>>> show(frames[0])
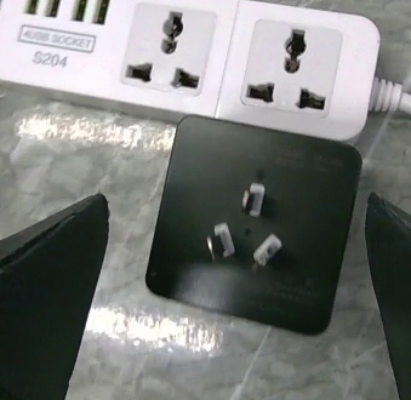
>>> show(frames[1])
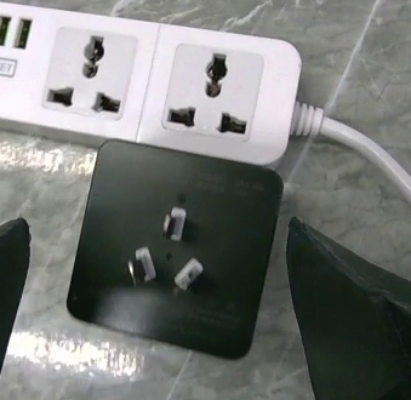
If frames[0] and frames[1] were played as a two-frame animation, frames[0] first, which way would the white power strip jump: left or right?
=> left
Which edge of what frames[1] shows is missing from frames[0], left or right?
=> right
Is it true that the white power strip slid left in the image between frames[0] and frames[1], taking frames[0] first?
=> yes
